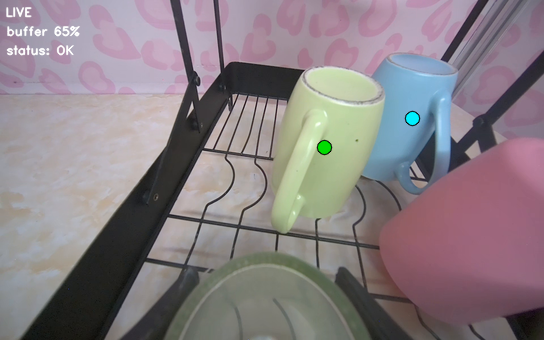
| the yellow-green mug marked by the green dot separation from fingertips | 8 cm |
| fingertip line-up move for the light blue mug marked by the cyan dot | Right: 13 cm / up: 5 cm |
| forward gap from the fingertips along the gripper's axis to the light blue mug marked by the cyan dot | 11 cm |
